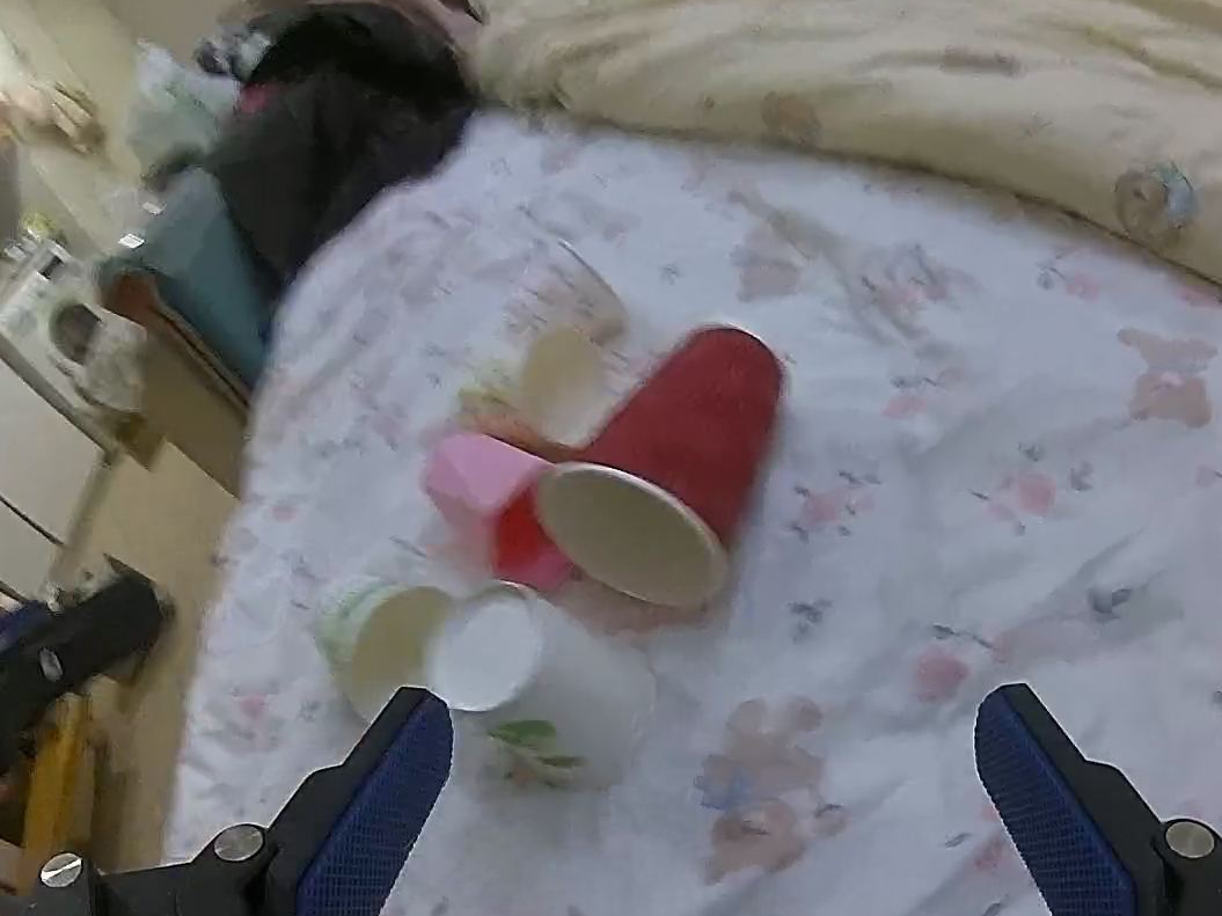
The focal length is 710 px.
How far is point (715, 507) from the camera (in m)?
0.288
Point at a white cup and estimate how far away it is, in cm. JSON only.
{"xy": [557, 698], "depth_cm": 24.7}
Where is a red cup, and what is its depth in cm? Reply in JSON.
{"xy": [648, 510], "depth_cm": 27.8}
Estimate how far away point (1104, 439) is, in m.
0.286
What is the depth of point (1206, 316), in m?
0.293
